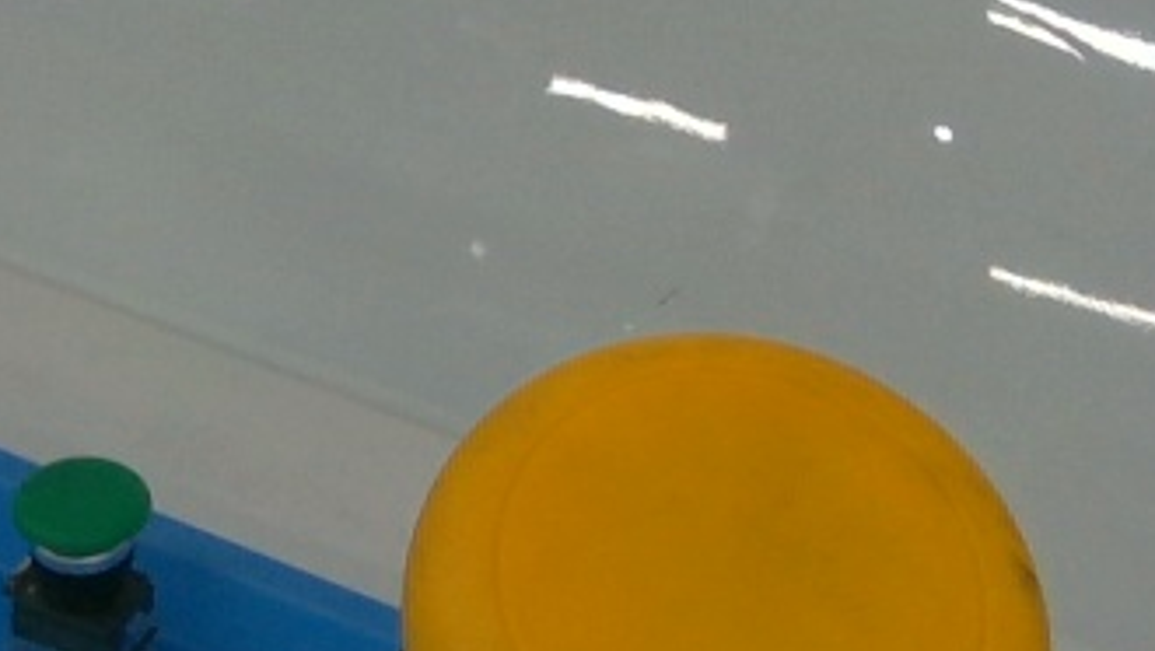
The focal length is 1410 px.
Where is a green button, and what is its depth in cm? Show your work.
Pixel: (85, 505)
Edge pixels: (15, 511), (148, 511)
Size in pixels = 148 − 15 = 133 px
Real size ≈ 3.6 cm
Depth = focal length × real size / size in pixels = 1410 × 3.6 / 133 = 38.2 cm
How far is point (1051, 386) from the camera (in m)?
0.540
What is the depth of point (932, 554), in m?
0.077
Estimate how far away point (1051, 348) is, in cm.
53.8
